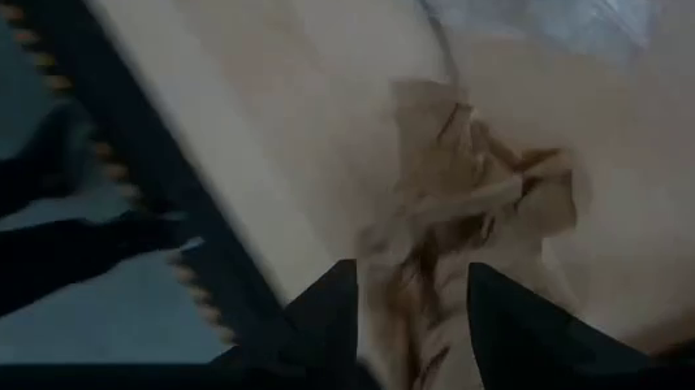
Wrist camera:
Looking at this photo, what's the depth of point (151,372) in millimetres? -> 37
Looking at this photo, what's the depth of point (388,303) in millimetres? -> 189
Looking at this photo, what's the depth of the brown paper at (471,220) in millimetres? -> 171
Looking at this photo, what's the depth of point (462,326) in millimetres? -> 185
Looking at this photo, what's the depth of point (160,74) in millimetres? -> 189
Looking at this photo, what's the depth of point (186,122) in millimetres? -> 192
